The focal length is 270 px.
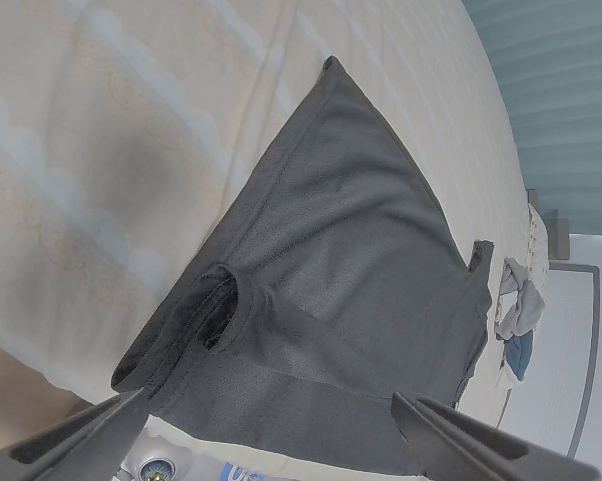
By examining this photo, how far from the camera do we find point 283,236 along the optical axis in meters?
0.17

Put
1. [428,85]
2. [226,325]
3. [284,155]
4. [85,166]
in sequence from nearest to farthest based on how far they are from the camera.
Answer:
[85,166] < [226,325] < [284,155] < [428,85]

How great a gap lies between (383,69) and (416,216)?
16.5 cm

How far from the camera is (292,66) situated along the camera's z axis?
0.18 metres

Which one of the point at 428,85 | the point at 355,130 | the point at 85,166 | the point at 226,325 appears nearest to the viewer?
the point at 85,166

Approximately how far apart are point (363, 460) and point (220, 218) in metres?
0.31

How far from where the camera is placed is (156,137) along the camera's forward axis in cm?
12.1

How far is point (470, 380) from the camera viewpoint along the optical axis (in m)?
0.54

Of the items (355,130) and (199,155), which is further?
(355,130)

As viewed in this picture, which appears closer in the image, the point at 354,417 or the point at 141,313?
the point at 141,313

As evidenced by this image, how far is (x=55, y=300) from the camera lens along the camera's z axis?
0.09 meters

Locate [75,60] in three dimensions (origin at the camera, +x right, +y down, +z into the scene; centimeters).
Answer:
(-10.9, -9.6, 9.1)

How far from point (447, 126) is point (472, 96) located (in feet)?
0.87

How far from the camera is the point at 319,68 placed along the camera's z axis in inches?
7.95

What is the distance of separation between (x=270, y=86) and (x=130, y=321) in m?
0.17

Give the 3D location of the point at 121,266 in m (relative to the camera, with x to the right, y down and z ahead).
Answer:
(-0.086, 0.011, 0.110)

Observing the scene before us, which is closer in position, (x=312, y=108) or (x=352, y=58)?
(x=312, y=108)

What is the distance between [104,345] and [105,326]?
0.01m

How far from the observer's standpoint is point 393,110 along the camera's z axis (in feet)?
0.88

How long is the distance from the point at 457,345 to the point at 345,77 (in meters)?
0.44

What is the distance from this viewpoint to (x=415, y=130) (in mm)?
302

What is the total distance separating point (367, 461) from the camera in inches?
9.70

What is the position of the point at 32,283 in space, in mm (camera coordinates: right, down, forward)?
(-120, 16, 82)
